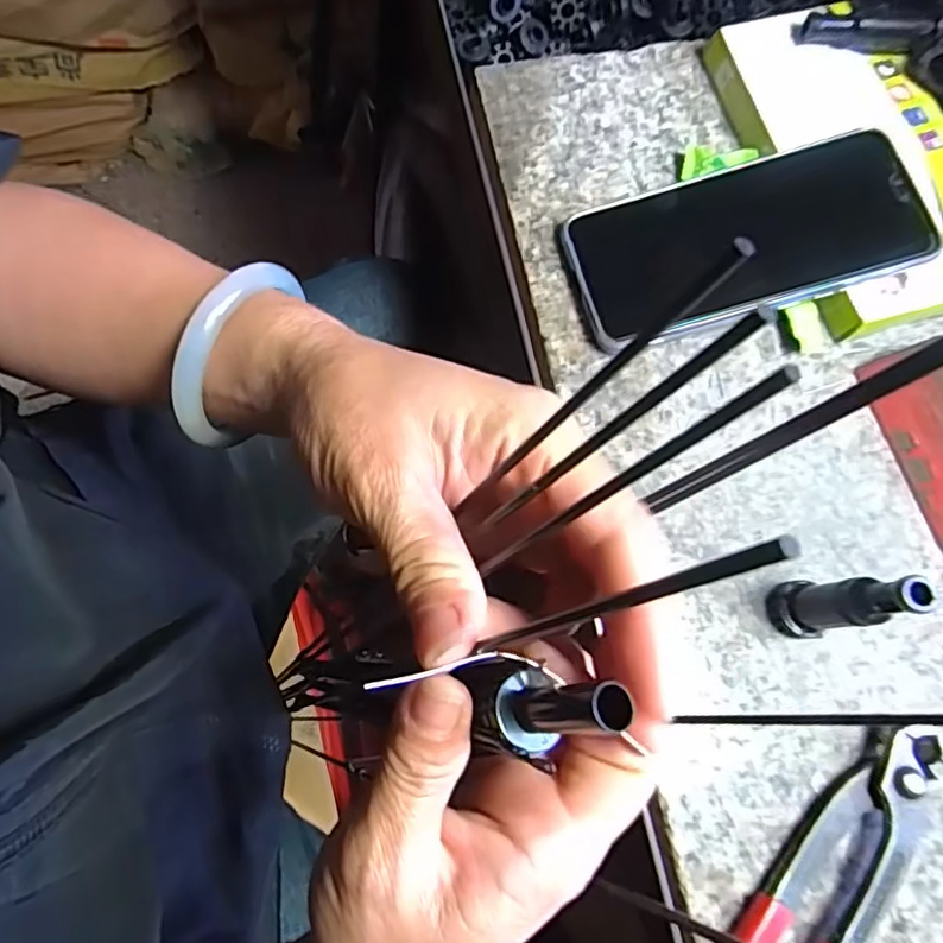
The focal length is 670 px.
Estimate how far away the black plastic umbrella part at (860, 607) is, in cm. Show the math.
Edge pixels: (765, 611), (935, 601)
Physical span across the line of sight: about 6.7 cm
Span in pixels = sqrt((935 - 765)^2 + (611 - 601)^2) = 170 px
Distance from the camera = focal length * physical span / span in pixels = 670 * 6.7 / 170 = 26.4 cm
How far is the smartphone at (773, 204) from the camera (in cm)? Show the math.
Edge pixels: (576, 290), (918, 187)
Physical span across the line of sight: about 17.0 cm
Span in pixels = sqrt((918 - 576)^2 + (290 - 187)^2) = 357 px
Distance from the camera = focal length * physical span / span in pixels = 670 * 17.0 / 357 = 31.9 cm
